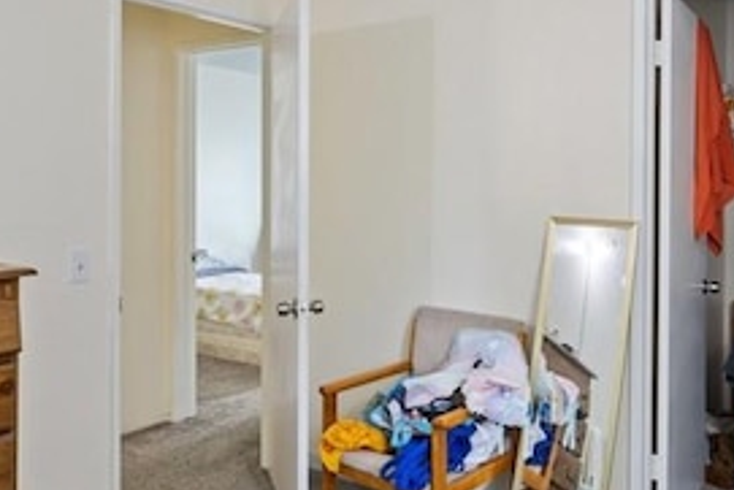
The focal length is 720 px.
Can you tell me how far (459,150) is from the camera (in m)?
2.94

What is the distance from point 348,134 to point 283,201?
1.78 ft

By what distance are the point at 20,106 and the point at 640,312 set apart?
228cm

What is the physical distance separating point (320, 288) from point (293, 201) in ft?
2.62

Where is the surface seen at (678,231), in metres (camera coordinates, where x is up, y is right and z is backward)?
(0.06, 1.21, -2.67)

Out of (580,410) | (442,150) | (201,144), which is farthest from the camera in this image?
(201,144)

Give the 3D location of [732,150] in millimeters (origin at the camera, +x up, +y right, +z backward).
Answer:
(433, 1669, -3068)

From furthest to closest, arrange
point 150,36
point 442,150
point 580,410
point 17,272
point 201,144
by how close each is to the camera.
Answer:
point 201,144 > point 150,36 > point 442,150 > point 580,410 > point 17,272

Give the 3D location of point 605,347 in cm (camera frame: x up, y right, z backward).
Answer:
(-36, 85, -250)

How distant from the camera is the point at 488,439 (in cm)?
254

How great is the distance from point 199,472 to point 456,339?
155 cm

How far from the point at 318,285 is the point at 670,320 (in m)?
1.63

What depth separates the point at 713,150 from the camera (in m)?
2.93

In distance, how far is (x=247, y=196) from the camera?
22.6ft

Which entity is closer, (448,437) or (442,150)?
(448,437)

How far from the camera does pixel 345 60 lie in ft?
10.9

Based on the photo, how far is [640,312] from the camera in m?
2.53

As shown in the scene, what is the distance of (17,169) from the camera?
8.55 feet

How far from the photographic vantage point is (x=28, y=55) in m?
2.59

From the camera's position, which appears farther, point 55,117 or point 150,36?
point 150,36

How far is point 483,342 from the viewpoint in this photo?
2.77 metres

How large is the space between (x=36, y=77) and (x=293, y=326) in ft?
4.16
